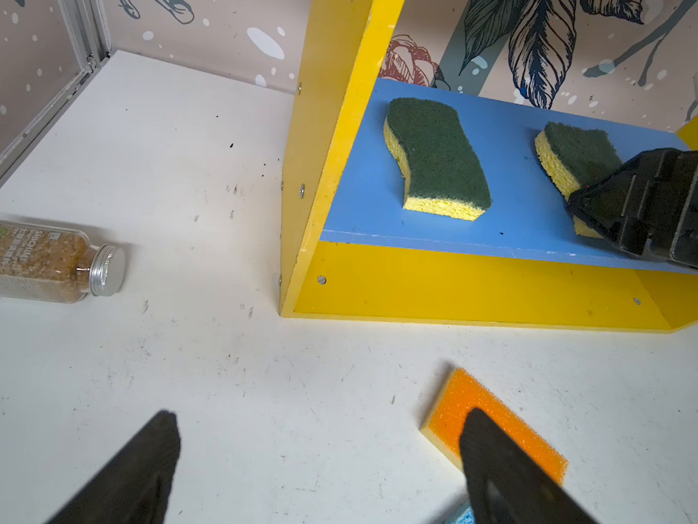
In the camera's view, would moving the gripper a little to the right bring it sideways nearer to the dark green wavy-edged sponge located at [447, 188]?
Yes
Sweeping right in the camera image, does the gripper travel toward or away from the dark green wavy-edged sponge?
Toward
